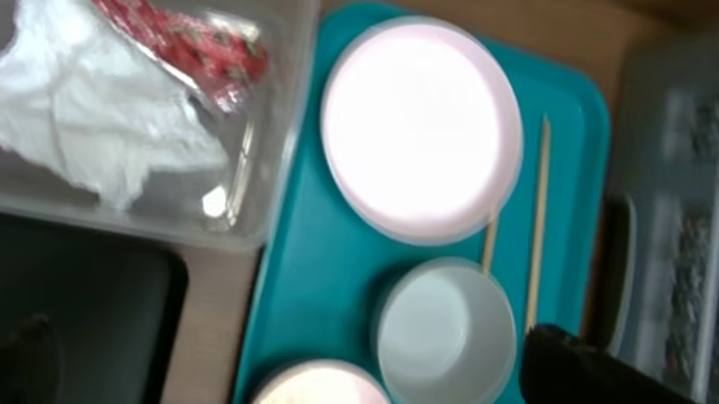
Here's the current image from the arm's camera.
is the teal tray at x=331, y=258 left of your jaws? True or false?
False.
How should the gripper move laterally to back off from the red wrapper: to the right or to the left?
right
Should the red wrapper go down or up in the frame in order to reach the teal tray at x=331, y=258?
down
